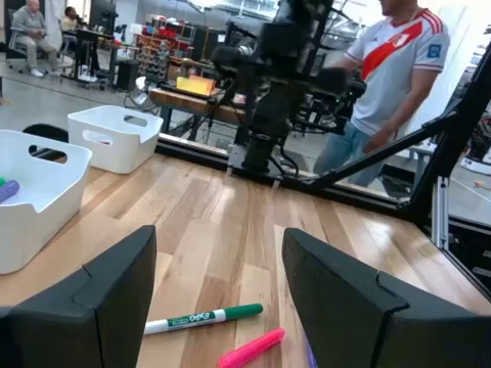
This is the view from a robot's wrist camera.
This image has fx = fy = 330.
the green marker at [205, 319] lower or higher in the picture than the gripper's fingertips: Lower.
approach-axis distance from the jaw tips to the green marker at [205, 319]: 15.7 cm.
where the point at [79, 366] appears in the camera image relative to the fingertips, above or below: Below.
